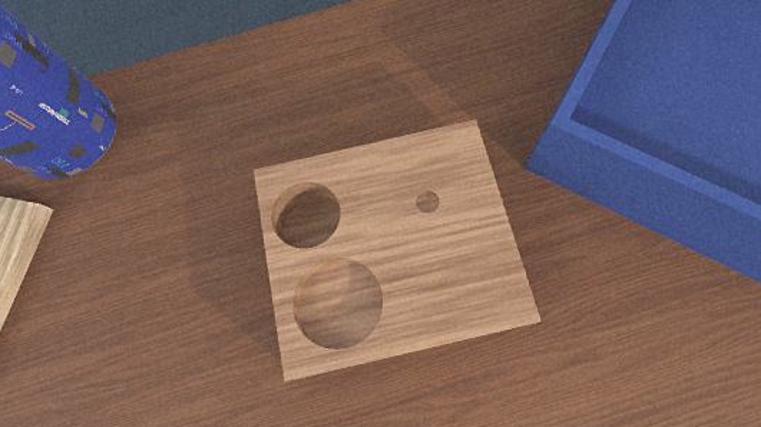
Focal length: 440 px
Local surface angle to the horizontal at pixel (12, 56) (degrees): 90
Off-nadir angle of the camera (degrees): 18
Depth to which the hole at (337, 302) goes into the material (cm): 1.0
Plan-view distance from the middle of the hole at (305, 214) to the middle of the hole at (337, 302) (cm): 5.3
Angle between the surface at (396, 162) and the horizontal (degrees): 0
